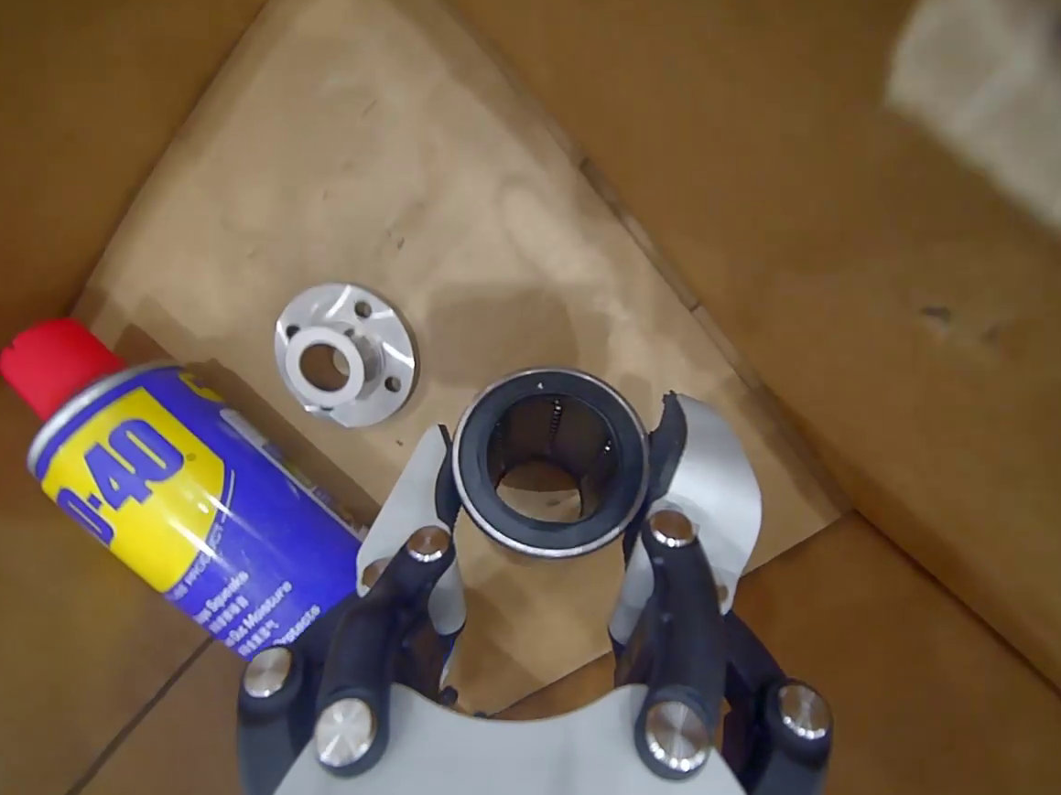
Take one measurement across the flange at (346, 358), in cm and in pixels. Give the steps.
Actual span ≈ 5.7 cm
Endpoints: (346, 284), (346, 427)
Span in pixels = 427 − 284 = 143 px
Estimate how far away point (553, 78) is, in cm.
10.5
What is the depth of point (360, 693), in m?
0.064
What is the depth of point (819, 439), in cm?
14.9
